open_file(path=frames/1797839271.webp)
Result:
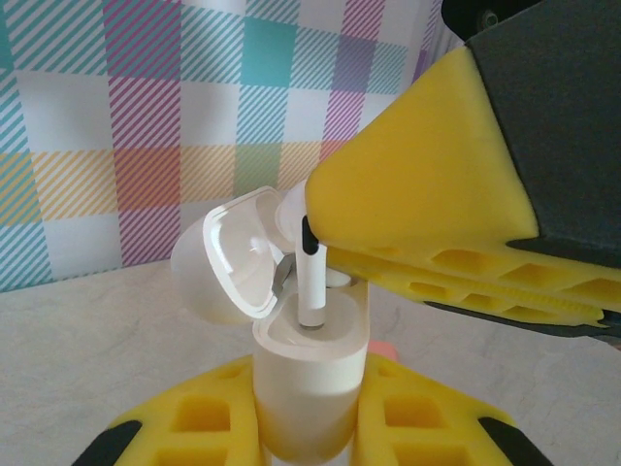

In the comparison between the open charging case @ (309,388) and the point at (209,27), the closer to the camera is the open charging case @ (309,388).
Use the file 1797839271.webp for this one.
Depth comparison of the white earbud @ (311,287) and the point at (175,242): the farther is the point at (175,242).
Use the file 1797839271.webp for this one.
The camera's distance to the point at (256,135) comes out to 60.2 centimetres.
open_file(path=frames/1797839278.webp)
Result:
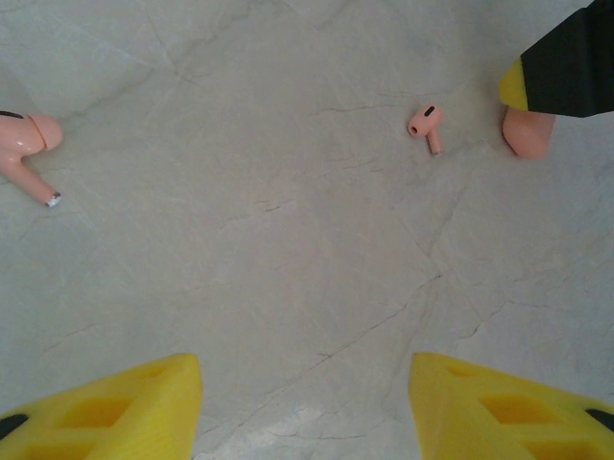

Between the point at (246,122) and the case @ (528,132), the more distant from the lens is the case @ (528,132).
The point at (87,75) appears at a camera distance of 14.0 centimetres.
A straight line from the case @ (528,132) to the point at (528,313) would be 14.2 centimetres long.
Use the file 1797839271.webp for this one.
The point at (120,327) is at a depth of 43.8 centimetres.
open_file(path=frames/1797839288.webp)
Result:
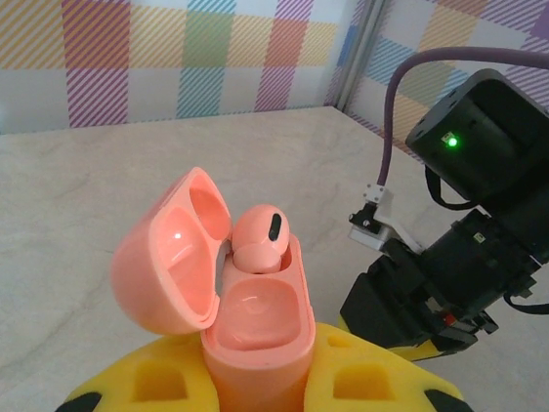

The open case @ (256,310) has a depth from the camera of 7.8 centimetres.
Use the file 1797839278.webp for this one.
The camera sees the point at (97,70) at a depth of 14.1 centimetres.
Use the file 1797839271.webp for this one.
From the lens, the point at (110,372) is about 38.2 centimetres away.
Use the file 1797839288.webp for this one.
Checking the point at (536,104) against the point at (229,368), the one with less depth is the point at (229,368).
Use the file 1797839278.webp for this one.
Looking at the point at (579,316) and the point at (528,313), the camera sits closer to the point at (528,313).
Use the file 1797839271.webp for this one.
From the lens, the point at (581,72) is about 5.5 centimetres away.
